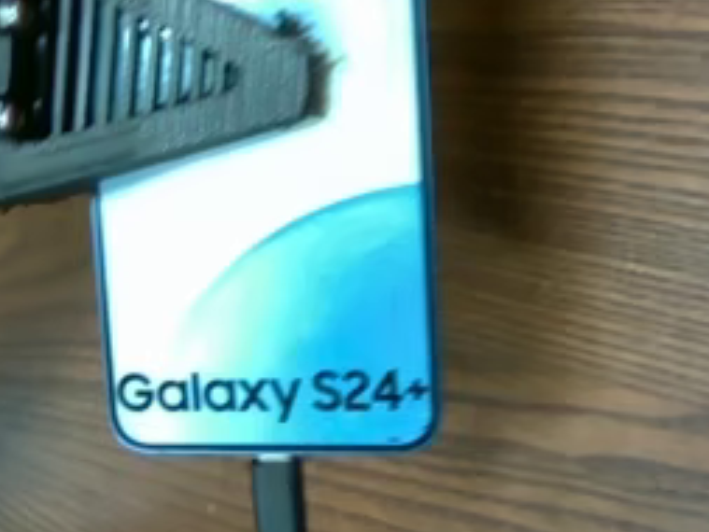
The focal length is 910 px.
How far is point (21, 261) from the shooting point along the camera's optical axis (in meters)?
0.41

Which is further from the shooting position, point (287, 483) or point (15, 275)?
point (15, 275)

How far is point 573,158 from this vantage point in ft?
0.80

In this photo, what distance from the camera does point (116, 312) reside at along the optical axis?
200 mm

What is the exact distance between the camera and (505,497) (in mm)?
257

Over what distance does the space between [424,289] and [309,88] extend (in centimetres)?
4.7

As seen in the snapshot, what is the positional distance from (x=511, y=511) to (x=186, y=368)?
0.360ft

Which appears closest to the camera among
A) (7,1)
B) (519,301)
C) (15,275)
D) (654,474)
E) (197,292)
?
(7,1)

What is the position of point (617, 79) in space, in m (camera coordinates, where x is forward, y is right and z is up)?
(0.236, 0.066, 0.047)

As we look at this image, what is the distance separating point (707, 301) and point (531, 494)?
7.1 centimetres

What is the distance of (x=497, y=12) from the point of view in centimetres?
25.6

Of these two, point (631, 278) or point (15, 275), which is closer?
point (631, 278)

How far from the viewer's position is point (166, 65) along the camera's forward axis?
171 millimetres

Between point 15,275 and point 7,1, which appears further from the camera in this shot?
point 15,275

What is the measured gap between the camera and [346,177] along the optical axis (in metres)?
0.19

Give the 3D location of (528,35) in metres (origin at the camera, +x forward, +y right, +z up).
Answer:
(0.251, 0.047, 0.063)

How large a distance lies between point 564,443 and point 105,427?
0.662 feet

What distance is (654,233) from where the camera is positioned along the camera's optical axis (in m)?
0.23

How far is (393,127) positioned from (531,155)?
0.08 m

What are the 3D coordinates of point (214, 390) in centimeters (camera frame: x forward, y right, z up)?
(19.6, -3.1, -2.7)

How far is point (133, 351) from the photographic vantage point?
20.0 cm

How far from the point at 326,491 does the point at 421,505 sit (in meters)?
0.04

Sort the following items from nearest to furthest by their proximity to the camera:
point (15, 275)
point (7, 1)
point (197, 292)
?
point (7, 1) → point (197, 292) → point (15, 275)
